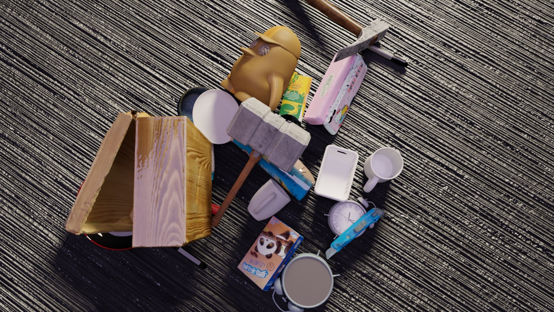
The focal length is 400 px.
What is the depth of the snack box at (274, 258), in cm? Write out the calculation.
Opposite edges: (289, 226), (252, 281)
True size parallel to the image plane ≈ 15.6 cm
Size in the image = √((289 - 252)² + (281 - 226)²) = 66 px
Distance = focal length × true size / size in the image = 400 × 15.6 / 66 = 94.5 cm
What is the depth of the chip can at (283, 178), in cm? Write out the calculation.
Opposite edges: (232, 139), (300, 200)
True size parallel to the image plane ≈ 22.1 cm
Size in the image = √((300 - 232)² + (200 - 139)²) = 91 px
Distance = focal length × true size / size in the image = 400 × 22.1 / 91 = 97.1 cm
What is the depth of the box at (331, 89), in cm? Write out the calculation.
Opposite edges: (359, 54), (324, 127)
True size parallel to the image plane ≈ 20.1 cm
Size in the image = √((359 - 324)² + (127 - 54)²) = 81 px
Distance = focal length × true size / size in the image = 400 × 20.1 / 81 = 99.3 cm
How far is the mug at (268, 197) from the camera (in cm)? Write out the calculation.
Opposite edges: (251, 216), (282, 188)
True size parallel to the image plane ≈ 9.7 cm
Size in the image = √((282 - 251)² + (216 - 188)²) = 42 px
Distance = focal length × true size / size in the image = 400 × 9.7 / 42 = 92.4 cm
